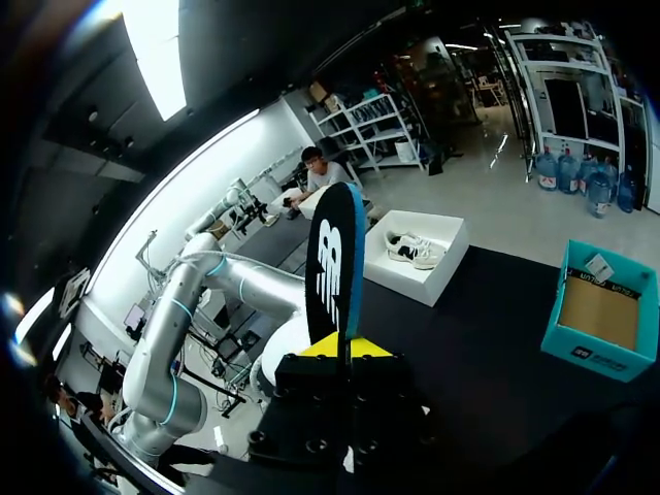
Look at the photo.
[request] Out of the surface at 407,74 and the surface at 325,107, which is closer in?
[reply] the surface at 407,74
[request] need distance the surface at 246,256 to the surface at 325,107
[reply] 4.14 m
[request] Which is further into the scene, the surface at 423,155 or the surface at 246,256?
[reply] the surface at 423,155
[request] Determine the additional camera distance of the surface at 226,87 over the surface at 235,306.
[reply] 1.55 m
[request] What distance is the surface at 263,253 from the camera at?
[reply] 1.80 m
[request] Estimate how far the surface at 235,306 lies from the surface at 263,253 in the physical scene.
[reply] 0.57 m
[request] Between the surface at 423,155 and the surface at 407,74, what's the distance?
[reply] 1.41 m
